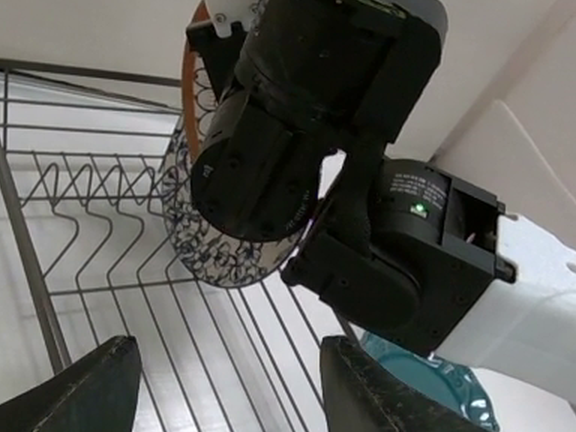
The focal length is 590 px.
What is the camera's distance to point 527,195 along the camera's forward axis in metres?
0.955

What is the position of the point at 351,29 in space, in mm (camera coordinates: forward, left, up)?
(205, -21, 61)

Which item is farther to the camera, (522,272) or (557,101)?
(557,101)

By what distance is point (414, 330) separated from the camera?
25.4 centimetres

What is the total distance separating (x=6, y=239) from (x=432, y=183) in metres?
0.406

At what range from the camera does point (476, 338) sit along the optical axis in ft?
0.832

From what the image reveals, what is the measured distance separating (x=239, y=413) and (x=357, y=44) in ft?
1.311

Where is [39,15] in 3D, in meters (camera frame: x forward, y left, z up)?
(0.644, 0.270, 0.216)

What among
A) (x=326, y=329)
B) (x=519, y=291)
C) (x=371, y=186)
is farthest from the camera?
(x=326, y=329)

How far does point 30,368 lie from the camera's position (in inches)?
17.71

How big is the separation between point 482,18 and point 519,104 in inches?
6.56

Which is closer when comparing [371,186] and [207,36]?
[371,186]

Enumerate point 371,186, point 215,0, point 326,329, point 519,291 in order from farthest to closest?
point 326,329 > point 215,0 > point 371,186 > point 519,291

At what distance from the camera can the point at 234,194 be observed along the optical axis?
0.823 ft

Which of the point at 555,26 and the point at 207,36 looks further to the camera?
the point at 555,26

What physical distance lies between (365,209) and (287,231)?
0.133ft

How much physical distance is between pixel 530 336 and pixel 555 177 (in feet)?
2.424

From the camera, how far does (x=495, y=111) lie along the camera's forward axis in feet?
3.344

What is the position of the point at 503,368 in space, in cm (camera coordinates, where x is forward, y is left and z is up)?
(26.3, -9.7, -6.9)

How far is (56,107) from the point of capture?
0.666 meters

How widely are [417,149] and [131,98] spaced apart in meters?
0.535

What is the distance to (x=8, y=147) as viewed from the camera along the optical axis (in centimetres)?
59.0

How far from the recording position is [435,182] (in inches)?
10.78
